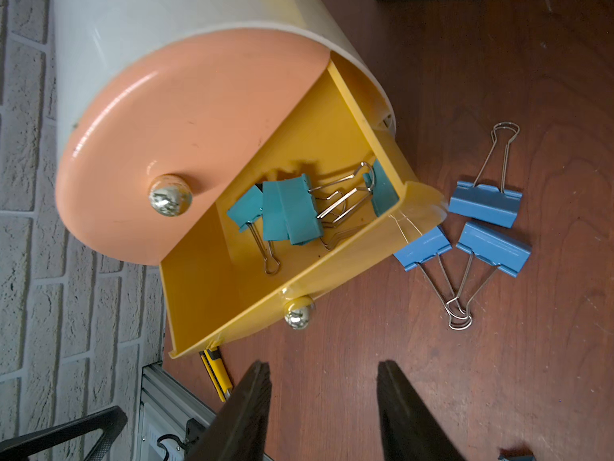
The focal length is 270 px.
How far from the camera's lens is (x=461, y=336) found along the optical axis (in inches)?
9.62

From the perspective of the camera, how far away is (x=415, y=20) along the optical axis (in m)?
0.279

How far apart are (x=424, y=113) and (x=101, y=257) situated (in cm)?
64.7

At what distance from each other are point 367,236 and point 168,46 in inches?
4.32

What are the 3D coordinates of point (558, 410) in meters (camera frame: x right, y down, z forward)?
(0.199, 0.132, 0.200)

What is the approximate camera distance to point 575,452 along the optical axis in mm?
193

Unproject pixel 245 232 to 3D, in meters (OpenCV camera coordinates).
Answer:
(-0.063, 0.002, 0.287)

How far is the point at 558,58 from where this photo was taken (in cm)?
20.4

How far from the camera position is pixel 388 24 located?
29.8cm

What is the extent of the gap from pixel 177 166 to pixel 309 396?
1.038 feet

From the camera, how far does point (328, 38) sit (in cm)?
12.9

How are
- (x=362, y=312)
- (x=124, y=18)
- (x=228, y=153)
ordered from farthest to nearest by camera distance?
1. (x=362, y=312)
2. (x=228, y=153)
3. (x=124, y=18)

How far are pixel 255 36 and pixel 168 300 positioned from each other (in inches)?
8.09

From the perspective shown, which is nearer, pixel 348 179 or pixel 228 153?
pixel 228 153

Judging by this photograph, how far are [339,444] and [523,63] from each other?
1.368 feet

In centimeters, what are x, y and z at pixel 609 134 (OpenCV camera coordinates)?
(22.8, -6.7, 18.5)

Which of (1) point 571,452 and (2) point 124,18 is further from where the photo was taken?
(1) point 571,452

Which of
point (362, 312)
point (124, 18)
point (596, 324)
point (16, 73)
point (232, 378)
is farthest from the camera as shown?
point (16, 73)

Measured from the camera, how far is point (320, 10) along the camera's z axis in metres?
0.147

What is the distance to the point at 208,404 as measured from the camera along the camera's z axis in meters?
0.496

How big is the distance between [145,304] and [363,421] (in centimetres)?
55.7

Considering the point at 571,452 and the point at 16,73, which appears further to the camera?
the point at 16,73

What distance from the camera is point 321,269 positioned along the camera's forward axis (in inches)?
5.66
